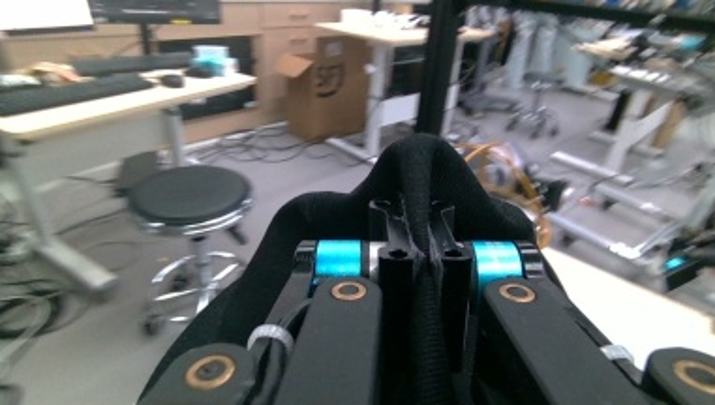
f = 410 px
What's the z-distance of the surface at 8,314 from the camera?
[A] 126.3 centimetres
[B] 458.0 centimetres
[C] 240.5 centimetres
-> A
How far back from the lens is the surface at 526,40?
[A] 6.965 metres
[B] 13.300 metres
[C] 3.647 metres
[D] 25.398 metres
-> C
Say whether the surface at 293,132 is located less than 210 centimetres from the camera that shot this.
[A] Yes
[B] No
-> B
